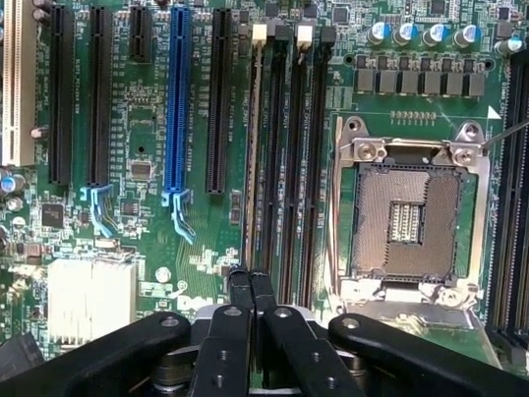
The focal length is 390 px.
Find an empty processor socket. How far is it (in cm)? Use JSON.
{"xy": [406, 221], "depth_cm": 19.2}
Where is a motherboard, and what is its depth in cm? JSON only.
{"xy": [145, 221], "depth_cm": 20.3}
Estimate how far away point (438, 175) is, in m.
0.187
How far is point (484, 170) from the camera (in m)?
0.187
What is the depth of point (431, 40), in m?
0.181
